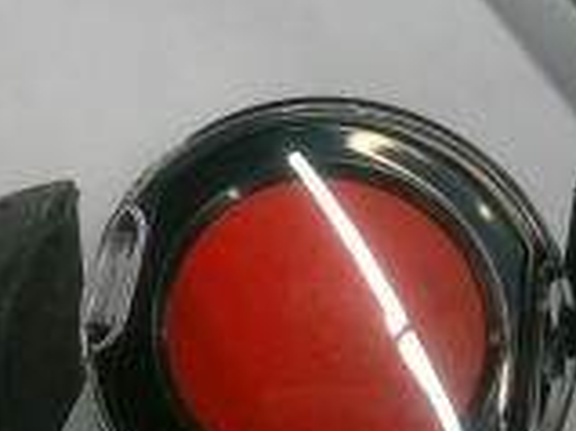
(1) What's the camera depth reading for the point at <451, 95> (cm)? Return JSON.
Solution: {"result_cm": 13.9}
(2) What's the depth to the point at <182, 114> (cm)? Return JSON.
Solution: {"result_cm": 13.5}
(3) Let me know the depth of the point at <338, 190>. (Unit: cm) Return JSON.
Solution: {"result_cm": 9.5}
